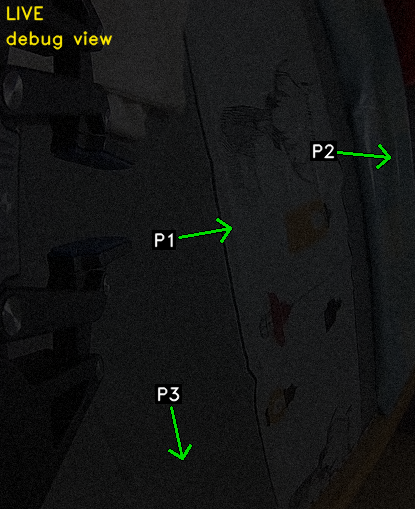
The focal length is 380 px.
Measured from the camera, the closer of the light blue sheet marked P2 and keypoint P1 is keypoint P1.
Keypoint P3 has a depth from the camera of 38 cm.
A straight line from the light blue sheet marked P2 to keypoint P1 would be 55 cm long.
